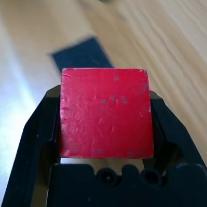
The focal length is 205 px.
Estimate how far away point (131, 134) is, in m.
0.094
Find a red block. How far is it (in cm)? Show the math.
Location: (106, 113)
Endpoints: (59, 113), (151, 113)
Size in the image = 151 - 59 = 92 px
Physical size ≈ 4.3 cm
Depth = focal length × physical size / size in the image = 205 × 4.3 / 92 = 9.6 cm
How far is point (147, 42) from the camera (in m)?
0.197
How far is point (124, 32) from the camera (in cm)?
20.2
